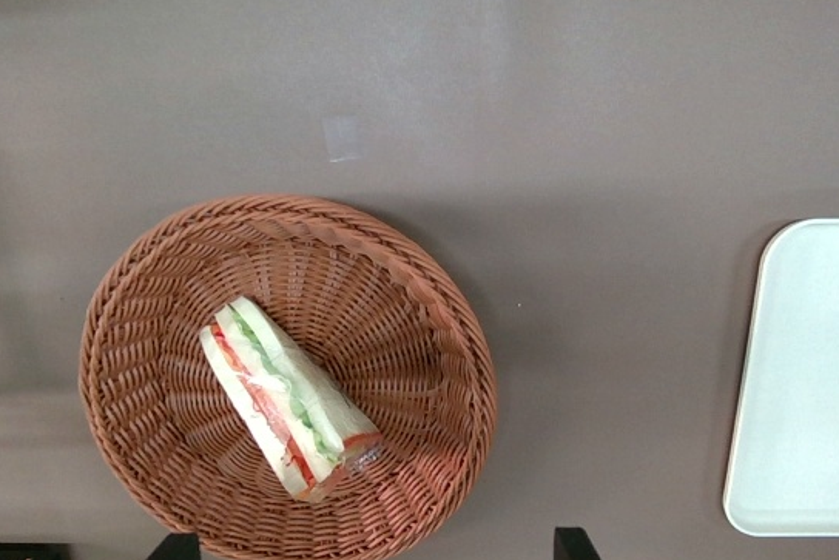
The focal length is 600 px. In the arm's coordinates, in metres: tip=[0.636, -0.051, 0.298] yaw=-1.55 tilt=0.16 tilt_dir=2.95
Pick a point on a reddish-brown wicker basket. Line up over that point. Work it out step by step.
Reddish-brown wicker basket: at (429, 326)
Going straight down, the gripper lands at: (409, 279)
Gap right in the picture ≈ 0.012 m
Gap up in the picture ≈ -0.045 m
Picture right, in the arm's axes = (cos(yaw), sin(yaw)) = (cos(-1.55), sin(-1.55)) = (0.021, -1.000)
Picture up, in the arm's axes = (-sin(yaw), cos(yaw)) = (1.000, 0.021)
Move = gap right × picture right + gap up × picture up = 0.012 × (0.021, -1.000) + (-0.045) × (1.000, 0.021) = (-0.045, -0.013) m
New position = tip + move = (0.636, -0.051) + (-0.045, -0.013) = (0.591, -0.064) m
Distance to move = √((-0.045)² + (-0.013)²) = 0.047 m
Lined up to begin with (within 0.02 m)? 0.047 ≥ 0.02, so no
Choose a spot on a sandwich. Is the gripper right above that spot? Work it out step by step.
Sandwich: at (287, 398)
Going straight down, the gripper lands at: (409, 279)
Gap right in the picture ≈ -0.077 m
Gap up in the picture ≈ -0.067 m
Picture right, in the arm's axes = (cos(yaw), sin(yaw)) = (cos(-1.55), sin(-1.55)) = (0.021, -1.000)
Picture up, in the arm's axes = (-sin(yaw), cos(yaw)) = (1.000, 0.021)
Move = gap right × picture right + gap up × picture up = -0.077 × (0.021, -1.000) + (-0.067) × (1.000, 0.021) = (-0.069, 0.076) m
New position = tip + move = (0.636, -0.051) + (-0.069, 0.076) = (0.567, 0.025) m
Distance to move = √((-0.069)² + 0.076²) = 0.103 m
Lined up (within 0.02 m)? 0.103 ≥ 0.02, so no
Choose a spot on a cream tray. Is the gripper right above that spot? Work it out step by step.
Cream tray: at (828, 389)
Going straight down, the gripper lands at: (409, 279)
Gap right in the picture ≈ 0.323 m
Gap up in the picture ≈ -0.101 m
Picture right, in the arm's axes = (cos(yaw), sin(yaw)) = (cos(-1.55), sin(-1.55)) = (0.021, -1.000)
Picture up, in the arm's axes = (-sin(yaw), cos(yaw)) = (1.000, 0.021)
Move = gap right × picture right + gap up × picture up = 0.323 × (0.021, -1.000) + (-0.101) × (1.000, 0.021) = (-0.094, -0.325) m
New position = tip + move = (0.636, -0.051) + (-0.094, -0.325) = (0.542, -0.376) m
Distance to move = √((-0.094)² + (-0.325)²) = 0.338 m
Lined up (within 0.02 m)? 0.338 ≥ 0.02, so no
